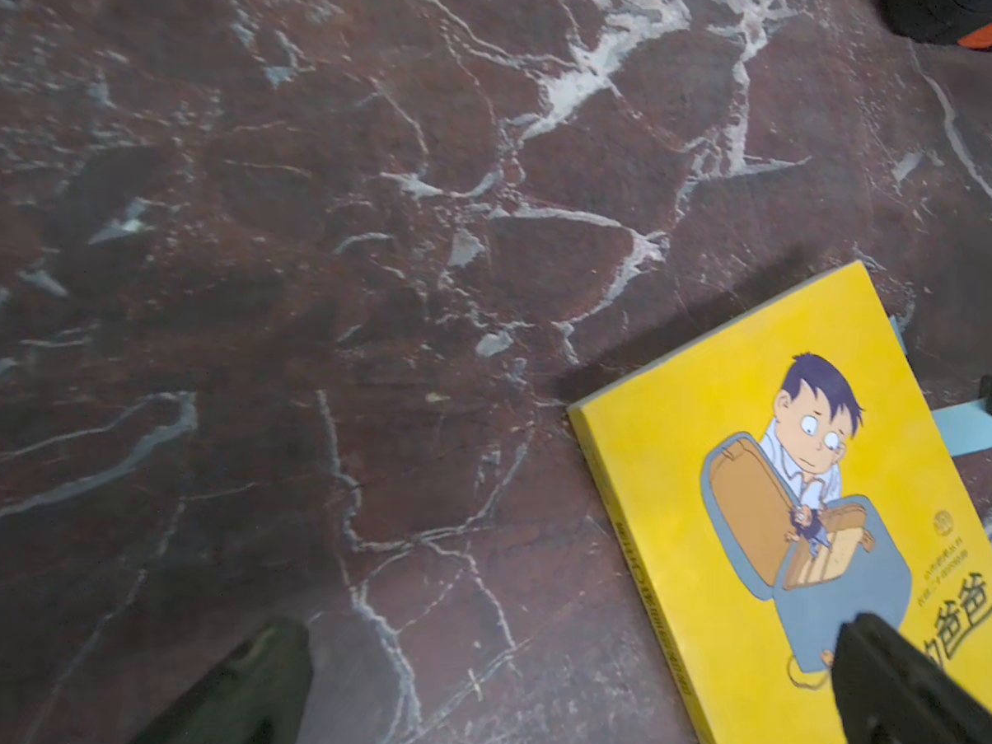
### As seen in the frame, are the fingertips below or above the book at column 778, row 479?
below

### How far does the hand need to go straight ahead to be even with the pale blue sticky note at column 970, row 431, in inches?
approximately 6.6 inches

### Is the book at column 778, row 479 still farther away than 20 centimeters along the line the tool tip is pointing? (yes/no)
no

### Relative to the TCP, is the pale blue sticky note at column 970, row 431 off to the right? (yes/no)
yes

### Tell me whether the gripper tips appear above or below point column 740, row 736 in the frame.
above

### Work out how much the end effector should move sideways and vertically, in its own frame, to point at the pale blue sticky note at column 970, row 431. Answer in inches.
right 8.1 inches / down 3.4 inches

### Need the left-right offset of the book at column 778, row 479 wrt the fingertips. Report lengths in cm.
right 7.8 centimeters

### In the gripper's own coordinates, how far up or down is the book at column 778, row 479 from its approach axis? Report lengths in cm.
down 5.4 centimeters

